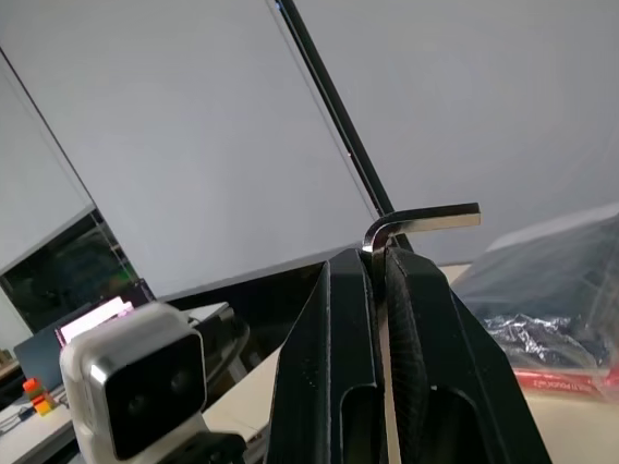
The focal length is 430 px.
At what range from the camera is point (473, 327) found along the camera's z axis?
0.224ft

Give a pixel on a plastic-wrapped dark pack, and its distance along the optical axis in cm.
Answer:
(565,303), 34.9 cm

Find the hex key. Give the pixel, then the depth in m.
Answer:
(421, 219), 0.103 m

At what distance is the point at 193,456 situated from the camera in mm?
161

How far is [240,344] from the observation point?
21.0 centimetres

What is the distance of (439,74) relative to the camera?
79.7cm

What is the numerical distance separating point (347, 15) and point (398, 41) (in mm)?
124

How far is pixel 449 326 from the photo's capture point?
0.067 meters

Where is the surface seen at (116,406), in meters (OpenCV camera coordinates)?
(-0.068, 0.062, 0.151)

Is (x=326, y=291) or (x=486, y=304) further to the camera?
(x=486, y=304)

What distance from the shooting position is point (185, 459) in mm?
161

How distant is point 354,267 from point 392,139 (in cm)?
87.5

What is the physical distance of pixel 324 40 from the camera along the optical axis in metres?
0.919

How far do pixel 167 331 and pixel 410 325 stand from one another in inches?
4.76

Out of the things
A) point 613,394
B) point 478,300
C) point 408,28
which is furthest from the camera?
point 408,28

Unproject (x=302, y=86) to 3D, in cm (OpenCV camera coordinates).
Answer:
(-1.6, -34.4, 102.9)

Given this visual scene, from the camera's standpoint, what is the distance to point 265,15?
1.004 meters

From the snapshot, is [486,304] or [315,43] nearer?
[486,304]

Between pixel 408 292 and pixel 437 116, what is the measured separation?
82.9 cm
